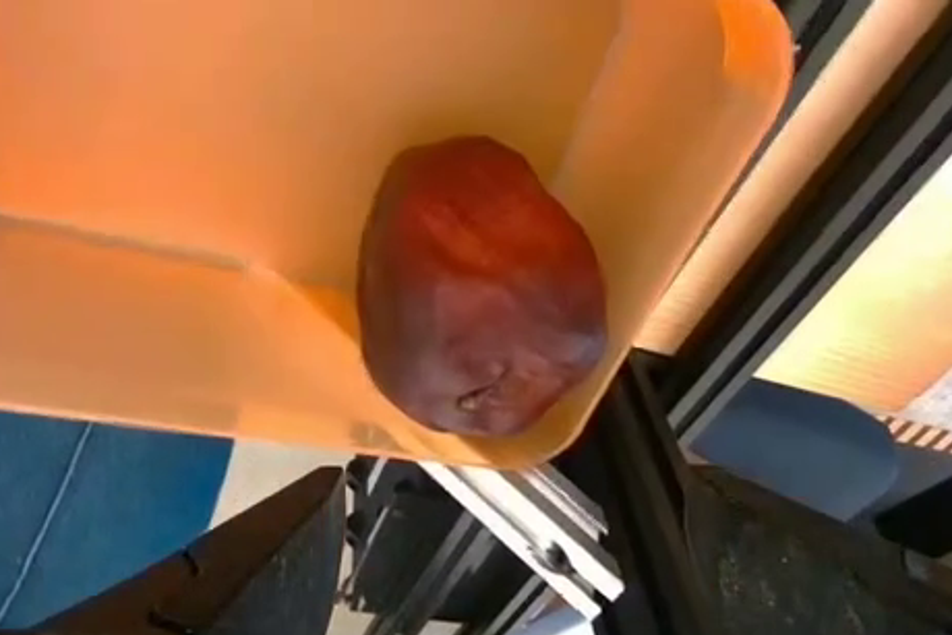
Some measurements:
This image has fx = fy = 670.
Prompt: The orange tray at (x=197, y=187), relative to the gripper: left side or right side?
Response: Left

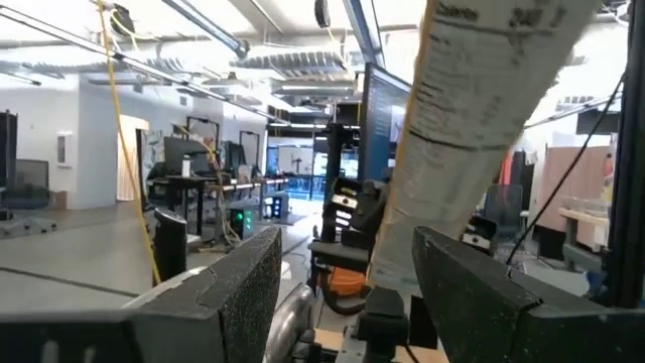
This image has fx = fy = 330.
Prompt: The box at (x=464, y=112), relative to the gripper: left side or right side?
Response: Right

